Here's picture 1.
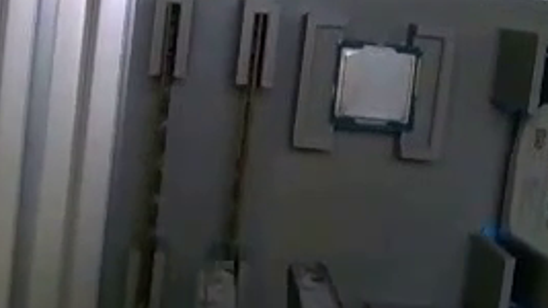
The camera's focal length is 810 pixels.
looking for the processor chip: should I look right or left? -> Right
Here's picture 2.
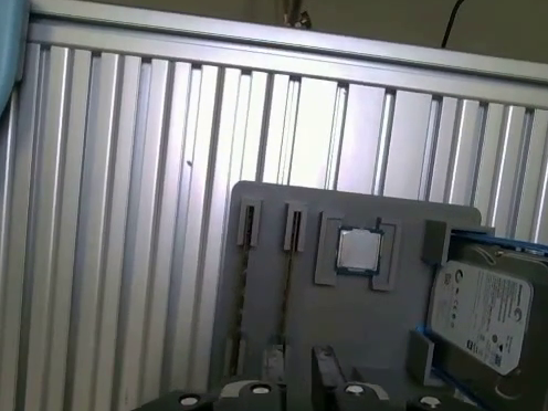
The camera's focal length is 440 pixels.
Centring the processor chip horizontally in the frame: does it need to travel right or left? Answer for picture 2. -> Left
